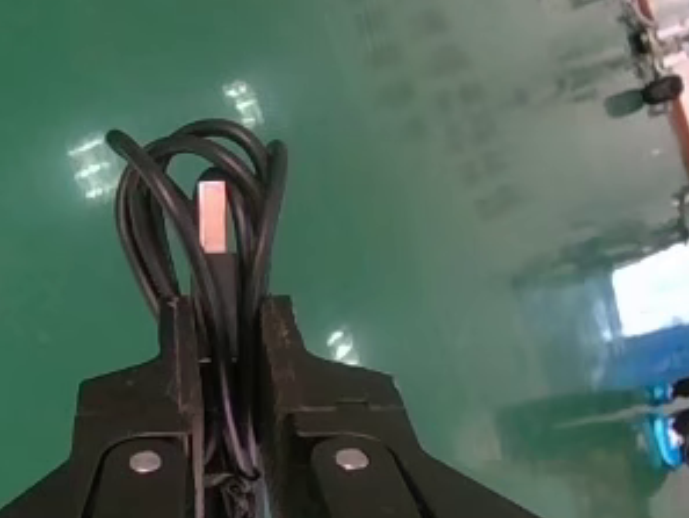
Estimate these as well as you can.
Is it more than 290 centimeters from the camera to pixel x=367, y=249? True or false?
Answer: false
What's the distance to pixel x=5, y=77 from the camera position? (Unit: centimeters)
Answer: 68.3 centimeters
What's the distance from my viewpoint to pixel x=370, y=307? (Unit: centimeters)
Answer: 116.8 centimeters
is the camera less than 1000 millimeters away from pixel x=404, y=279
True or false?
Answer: false
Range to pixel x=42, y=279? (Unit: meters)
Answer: 0.661 meters
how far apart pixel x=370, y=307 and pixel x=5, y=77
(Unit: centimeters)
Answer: 58.0 centimeters
